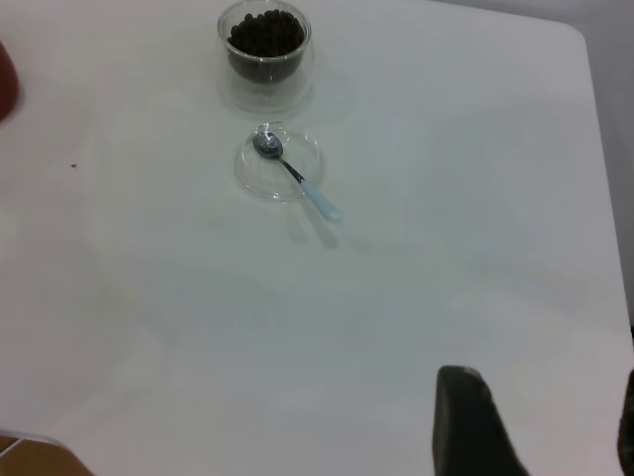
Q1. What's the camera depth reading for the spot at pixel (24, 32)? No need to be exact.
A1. About 63 cm.

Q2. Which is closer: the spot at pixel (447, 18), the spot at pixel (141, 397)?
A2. The spot at pixel (141, 397).

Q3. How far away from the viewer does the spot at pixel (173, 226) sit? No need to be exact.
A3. About 53 cm.

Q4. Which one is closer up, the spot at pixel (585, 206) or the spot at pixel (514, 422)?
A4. The spot at pixel (514, 422).

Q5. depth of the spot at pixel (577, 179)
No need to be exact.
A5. About 60 cm.

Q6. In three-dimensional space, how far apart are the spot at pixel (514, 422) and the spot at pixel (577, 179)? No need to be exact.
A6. About 26 cm.

